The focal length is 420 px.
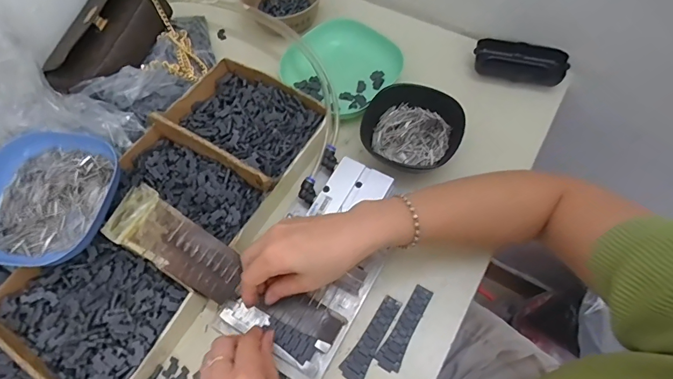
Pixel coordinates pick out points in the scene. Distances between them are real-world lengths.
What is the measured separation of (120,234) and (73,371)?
4.80 inches

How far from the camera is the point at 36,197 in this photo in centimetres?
42.8

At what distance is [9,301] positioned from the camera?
400mm

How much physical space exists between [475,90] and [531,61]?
0.244 ft

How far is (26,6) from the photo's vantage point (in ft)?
1.612

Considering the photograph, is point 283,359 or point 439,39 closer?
point 283,359

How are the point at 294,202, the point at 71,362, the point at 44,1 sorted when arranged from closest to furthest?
the point at 71,362 < the point at 294,202 < the point at 44,1

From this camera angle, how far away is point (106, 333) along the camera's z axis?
0.373 m

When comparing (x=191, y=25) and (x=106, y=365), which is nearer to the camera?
(x=106, y=365)

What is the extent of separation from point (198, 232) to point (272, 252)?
0.308ft

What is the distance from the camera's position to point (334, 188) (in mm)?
439

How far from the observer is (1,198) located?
426 mm

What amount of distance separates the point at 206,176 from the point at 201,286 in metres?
0.119

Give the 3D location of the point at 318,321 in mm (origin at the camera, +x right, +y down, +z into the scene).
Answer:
(-17, 124, 393)

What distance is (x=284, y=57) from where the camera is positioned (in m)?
0.542

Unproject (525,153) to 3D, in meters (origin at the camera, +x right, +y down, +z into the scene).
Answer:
(0.244, -0.047, 0.540)

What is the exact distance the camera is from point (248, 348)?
335 millimetres

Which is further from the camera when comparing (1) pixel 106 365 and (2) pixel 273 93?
(2) pixel 273 93

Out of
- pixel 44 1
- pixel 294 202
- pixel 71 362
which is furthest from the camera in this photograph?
pixel 44 1

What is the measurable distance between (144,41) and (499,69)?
45.4cm

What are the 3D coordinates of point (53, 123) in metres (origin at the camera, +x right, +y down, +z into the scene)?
(-0.321, -0.075, 0.474)

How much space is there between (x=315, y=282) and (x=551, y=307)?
2.256ft

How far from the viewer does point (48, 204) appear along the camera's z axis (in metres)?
0.426
